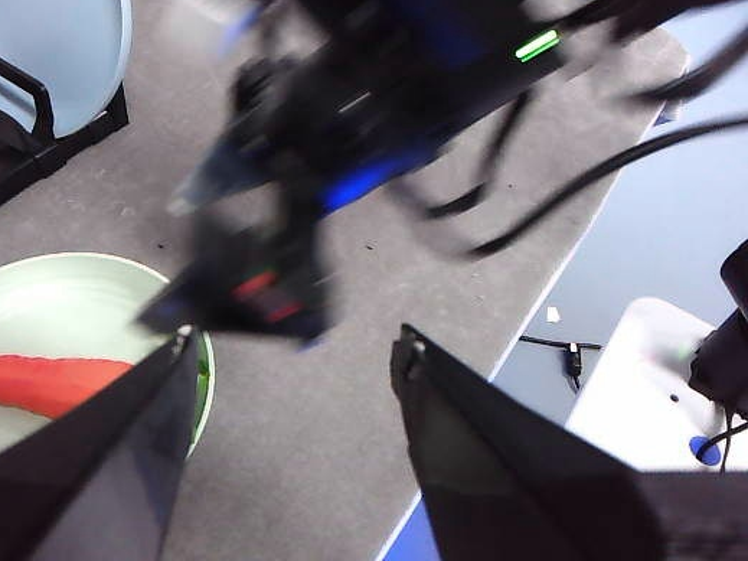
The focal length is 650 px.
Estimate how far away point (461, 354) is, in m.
0.46
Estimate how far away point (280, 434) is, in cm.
41.4
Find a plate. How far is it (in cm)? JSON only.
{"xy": [42, 303], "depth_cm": 45.5}
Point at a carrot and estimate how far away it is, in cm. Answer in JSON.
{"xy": [28, 380], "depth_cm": 39.5}
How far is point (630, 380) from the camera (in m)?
0.45
